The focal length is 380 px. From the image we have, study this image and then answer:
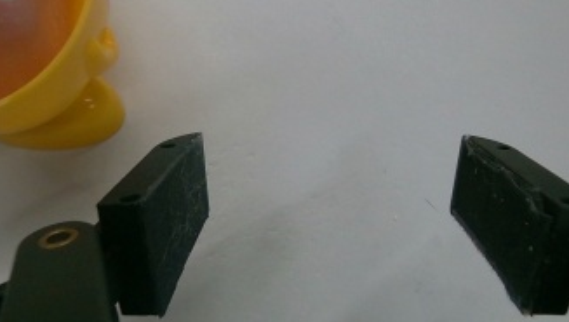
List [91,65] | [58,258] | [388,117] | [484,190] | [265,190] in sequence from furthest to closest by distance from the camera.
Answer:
[388,117]
[265,190]
[91,65]
[484,190]
[58,258]

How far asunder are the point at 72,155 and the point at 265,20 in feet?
0.361

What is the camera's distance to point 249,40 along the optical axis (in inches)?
7.32

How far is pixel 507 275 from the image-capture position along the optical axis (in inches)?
3.19

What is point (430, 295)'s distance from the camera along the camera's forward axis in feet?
0.441

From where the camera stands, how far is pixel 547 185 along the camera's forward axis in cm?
7.5

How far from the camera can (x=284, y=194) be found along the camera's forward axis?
0.147 metres

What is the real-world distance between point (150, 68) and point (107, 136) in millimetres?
39

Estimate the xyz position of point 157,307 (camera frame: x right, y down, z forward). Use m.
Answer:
(-0.026, 0.030, 0.079)

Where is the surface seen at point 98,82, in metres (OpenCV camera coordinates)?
(-0.068, -0.029, 0.143)

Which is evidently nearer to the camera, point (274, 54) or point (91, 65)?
point (91, 65)

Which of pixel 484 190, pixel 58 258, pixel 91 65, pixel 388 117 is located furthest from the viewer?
pixel 388 117

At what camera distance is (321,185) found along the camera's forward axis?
15.1 centimetres

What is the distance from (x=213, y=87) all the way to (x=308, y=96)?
0.140 feet

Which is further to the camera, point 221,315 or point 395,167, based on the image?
point 395,167

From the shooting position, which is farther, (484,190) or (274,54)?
(274,54)

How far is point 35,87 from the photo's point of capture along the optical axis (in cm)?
10.0

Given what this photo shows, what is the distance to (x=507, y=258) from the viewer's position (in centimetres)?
8.1

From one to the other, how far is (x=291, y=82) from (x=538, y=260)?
12.8 centimetres

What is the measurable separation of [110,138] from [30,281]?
9.5cm

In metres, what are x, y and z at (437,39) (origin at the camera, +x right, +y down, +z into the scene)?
(0.085, -0.068, 0.206)

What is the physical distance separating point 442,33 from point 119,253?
0.661 ft

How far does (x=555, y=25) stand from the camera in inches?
8.99
